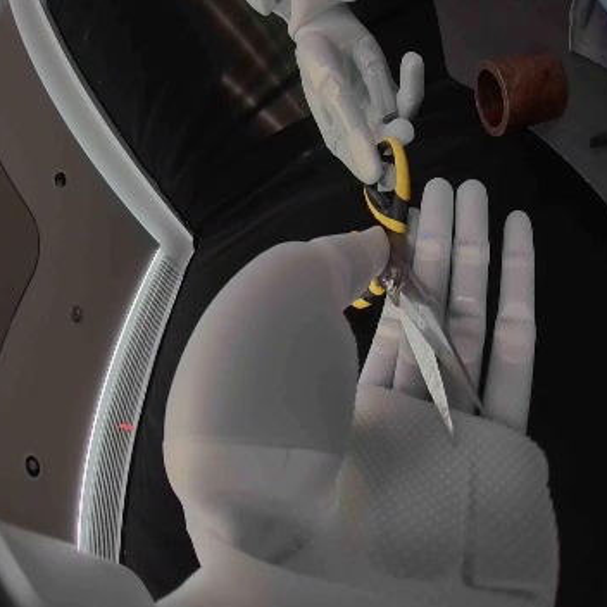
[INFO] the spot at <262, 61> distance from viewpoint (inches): 33
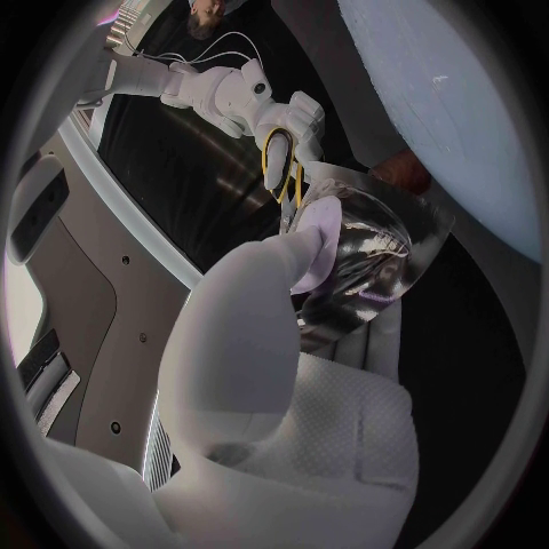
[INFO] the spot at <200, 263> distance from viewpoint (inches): 63
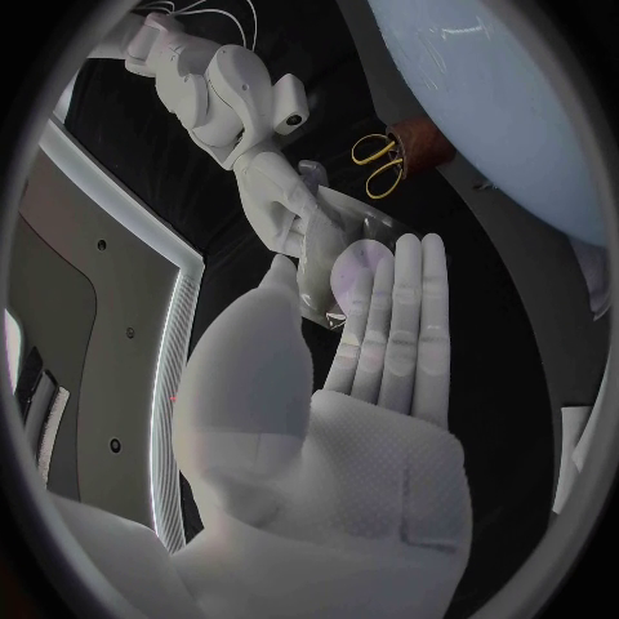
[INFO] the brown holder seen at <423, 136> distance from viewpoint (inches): 8
